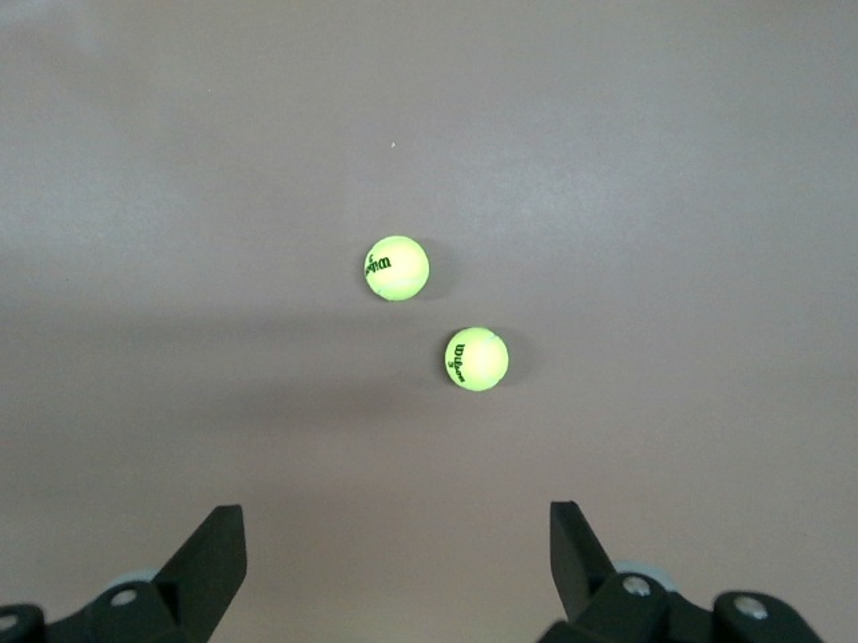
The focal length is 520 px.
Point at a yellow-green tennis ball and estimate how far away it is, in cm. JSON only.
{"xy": [475, 358], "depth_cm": 53.7}
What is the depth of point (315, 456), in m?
0.622
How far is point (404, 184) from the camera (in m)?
0.574
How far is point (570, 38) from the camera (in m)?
0.546
